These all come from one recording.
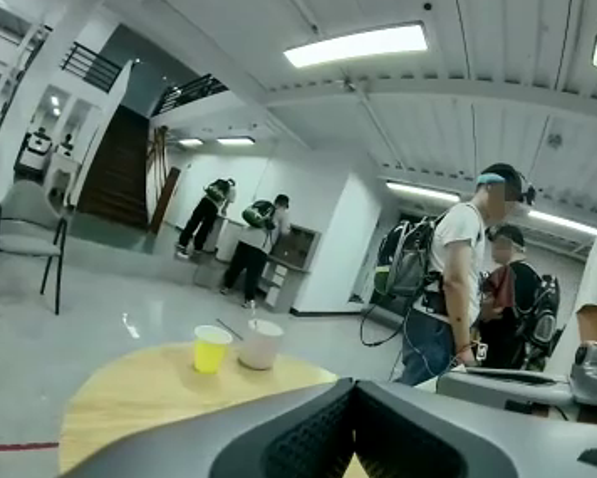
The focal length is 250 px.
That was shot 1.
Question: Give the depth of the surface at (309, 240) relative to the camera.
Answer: 13.1 ft

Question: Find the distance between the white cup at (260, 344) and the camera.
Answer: 1.8 ft

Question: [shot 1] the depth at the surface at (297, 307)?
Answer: 12.7 ft

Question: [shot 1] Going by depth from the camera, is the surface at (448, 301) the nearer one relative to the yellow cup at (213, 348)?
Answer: no

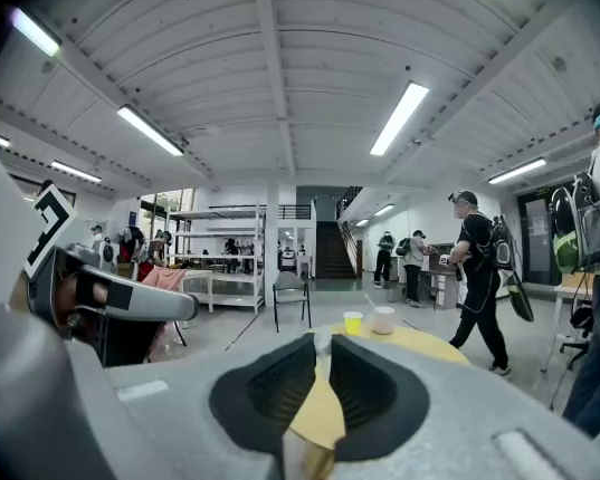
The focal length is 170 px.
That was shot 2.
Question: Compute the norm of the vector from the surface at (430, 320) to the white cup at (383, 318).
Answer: 8.6 ft

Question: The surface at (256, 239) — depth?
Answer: 10.1 ft

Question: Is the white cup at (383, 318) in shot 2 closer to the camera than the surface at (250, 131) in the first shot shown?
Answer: yes

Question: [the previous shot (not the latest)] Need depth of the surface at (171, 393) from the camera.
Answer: 1.3 ft

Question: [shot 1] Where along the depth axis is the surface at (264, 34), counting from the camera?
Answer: 8.2 ft

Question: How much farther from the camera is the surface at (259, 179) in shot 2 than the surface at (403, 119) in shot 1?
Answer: 2.7 ft

